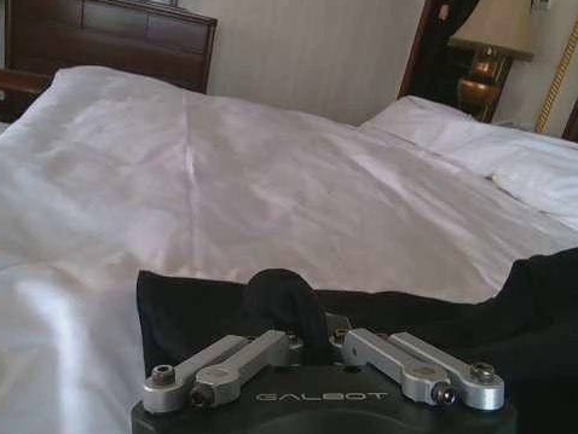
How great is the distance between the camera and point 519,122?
2.554m

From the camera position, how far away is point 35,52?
2.680 metres

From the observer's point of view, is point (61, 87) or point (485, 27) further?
point (485, 27)

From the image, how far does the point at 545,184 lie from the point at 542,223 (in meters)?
0.143

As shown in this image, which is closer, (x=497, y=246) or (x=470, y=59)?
(x=497, y=246)

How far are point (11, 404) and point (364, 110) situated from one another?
3.777 m

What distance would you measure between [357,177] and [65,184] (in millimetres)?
523

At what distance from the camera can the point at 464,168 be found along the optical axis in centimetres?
127.6

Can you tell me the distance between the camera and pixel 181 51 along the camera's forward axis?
2.882m

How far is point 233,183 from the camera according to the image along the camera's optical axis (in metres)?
0.698

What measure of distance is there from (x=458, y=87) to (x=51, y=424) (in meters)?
2.705

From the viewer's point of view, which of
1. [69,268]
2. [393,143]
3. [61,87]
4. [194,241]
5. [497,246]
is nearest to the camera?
[69,268]

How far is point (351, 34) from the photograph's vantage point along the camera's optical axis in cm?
357.8

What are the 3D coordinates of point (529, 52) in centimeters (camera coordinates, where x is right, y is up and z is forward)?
(119.7, 82.1, 238.6)

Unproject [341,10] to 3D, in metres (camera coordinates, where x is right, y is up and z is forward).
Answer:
(0.385, 1.513, 3.490)

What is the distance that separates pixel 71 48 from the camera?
8.918ft

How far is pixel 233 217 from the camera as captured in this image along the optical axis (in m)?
0.579

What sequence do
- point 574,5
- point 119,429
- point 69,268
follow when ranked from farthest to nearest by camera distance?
1. point 574,5
2. point 69,268
3. point 119,429

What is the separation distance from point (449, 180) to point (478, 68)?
5.866 feet

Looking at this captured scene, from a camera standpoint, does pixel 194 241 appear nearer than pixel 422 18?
Yes

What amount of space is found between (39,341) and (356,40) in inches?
143.62

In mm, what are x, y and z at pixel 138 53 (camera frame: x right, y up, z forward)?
(-895, 972, 2821)

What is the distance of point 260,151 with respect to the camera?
94.1cm
